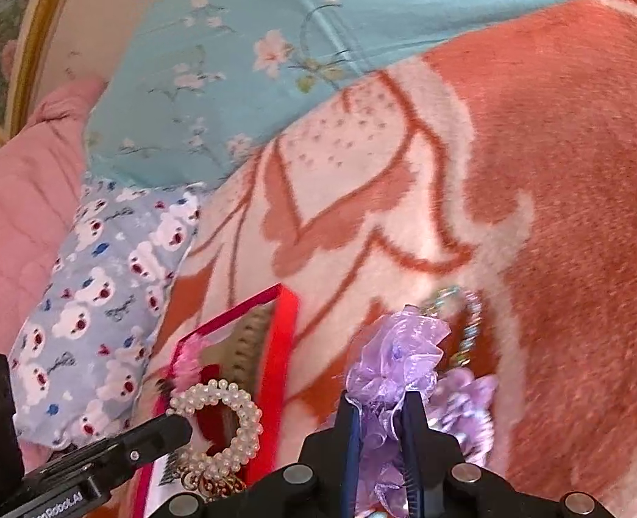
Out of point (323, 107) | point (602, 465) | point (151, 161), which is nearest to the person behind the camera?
point (602, 465)

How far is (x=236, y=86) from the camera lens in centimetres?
50.5

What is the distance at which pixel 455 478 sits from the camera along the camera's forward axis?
66 millimetres

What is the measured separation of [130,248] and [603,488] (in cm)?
69.3

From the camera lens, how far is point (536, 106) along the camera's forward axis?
0.906 ft

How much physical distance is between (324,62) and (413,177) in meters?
0.217

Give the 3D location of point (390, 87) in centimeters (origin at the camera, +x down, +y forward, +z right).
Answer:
(-19.5, 38.9, 7.4)

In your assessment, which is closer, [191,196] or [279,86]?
[279,86]

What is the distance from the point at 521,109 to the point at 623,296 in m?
0.212

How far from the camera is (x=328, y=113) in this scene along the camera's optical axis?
0.455 m

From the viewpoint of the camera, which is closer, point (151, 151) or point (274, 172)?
point (274, 172)

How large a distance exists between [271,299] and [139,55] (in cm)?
47.6

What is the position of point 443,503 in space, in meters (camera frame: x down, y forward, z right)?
(0.050, 0.062, 0.024)

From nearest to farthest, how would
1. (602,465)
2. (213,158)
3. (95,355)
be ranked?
(602,465), (95,355), (213,158)

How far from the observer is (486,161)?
30.0 cm

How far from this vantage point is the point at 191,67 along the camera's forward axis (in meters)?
0.493

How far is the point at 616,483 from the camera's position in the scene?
0.328ft

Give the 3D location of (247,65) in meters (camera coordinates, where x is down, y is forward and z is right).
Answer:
(-0.271, 0.474, -0.107)

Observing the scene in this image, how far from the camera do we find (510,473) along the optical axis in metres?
0.148

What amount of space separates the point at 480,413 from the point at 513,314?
0.073 meters

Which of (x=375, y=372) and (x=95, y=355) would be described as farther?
(x=95, y=355)

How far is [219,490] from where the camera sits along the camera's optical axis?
191mm

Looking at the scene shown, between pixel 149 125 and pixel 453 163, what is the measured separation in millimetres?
539
